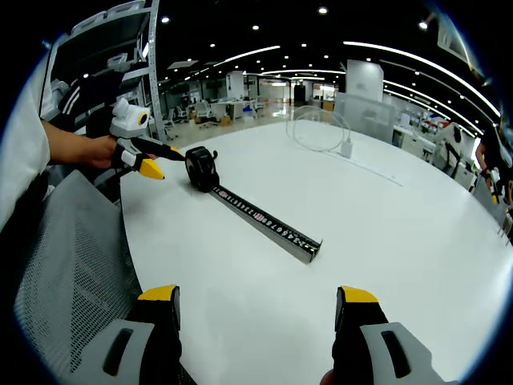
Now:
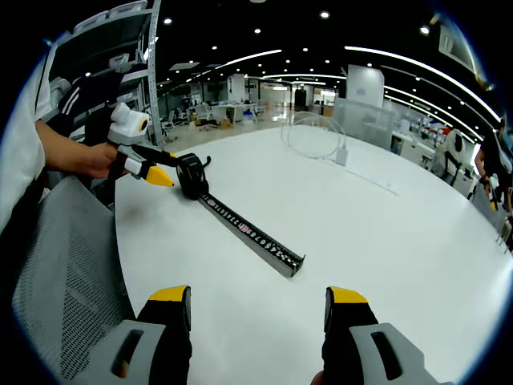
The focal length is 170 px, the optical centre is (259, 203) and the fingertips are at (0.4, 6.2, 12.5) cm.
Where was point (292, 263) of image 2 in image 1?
[310, 249]
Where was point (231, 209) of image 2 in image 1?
[244, 200]
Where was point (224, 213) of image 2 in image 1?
[237, 204]
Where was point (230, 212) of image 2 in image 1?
[244, 202]
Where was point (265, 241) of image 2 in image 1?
[282, 228]
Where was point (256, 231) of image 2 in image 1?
[272, 219]
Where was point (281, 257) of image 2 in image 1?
[299, 244]
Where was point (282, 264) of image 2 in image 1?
[300, 250]
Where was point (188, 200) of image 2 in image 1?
[199, 193]
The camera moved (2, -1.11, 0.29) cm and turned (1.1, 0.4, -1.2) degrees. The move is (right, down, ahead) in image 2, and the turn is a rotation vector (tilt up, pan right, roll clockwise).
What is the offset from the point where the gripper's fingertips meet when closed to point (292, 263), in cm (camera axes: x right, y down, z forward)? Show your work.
In image 1: (310, 249)
Lens distortion: too large to triangulate
Depth ≈ 19.6 cm
Right of the camera ≈ 4.0 cm
Down from the camera ≈ 7.3 cm
From the fingertips = (right, down, depth) − fingertips = (4.0, 7.3, 19.6) − (0.4, 6.2, 12.5) = (3.6, 1.1, 7.1) cm
Between the fingers? no
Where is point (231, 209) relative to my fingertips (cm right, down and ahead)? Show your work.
In image 1: (244, 200)
Lens distortion: small
With the camera's turn undone = (244, 200) rotated by (-1.1, -0.4, 1.2) degrees = (243, 203)
Shift in x = 243 − 231 = 12 px
Pixels from centre = 243 − 259 = -16 px
Depth = (focal length × move right − pixels from centre × move ahead) / shift = (170 × 2 − (-16) × 0.29) / 12 = (340 − (-4.64)) / 12 = 344.64 / 12 = 28.7 cm
Right of the camera = (x − centre x) × depth / focal length = (231 − 259) × 28.7 / 170 = -4.7 cm
Down from the camera = (y − centre y) × depth / focal length = (209 − 203) × 28.7 / 170 = 1.0 cm
From the fingertips = (right, down, depth) − fingertips = (-4.7, 1.0, 28.7) − (0.4, 6.2, 12.5) = (-5.1, -5.2, 16.2) cm
Between the fingers? no
